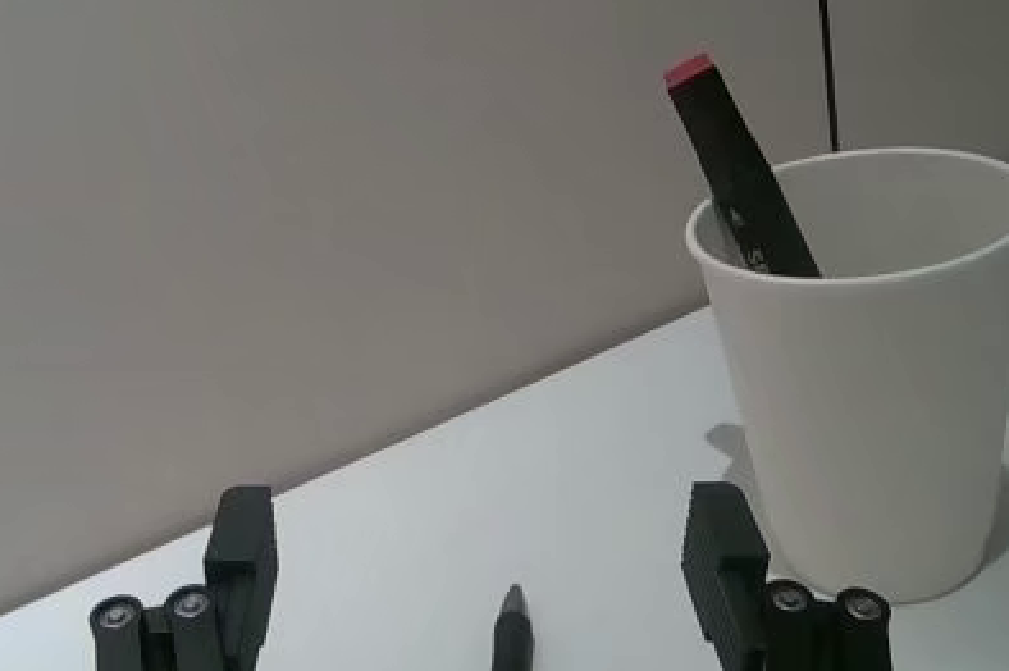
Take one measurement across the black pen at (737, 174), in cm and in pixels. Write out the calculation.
True span ≈ 1.7 cm
Opposite edges: (709, 188), (765, 161)
Span in pixels = √((765 - 709)² + (188 - 161)²) = 62 px
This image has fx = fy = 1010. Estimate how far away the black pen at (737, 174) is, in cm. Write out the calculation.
Depth = focal length · true span / span in pixels = 1010 · 1.7 / 62 = 27.7 cm
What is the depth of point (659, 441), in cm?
39.3
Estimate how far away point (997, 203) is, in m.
0.273
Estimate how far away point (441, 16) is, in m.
0.392
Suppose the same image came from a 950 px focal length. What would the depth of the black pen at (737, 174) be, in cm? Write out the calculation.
Depth = focal length · true span / span in pixels = 950 · 1.7 / 62 = 26.0 cm
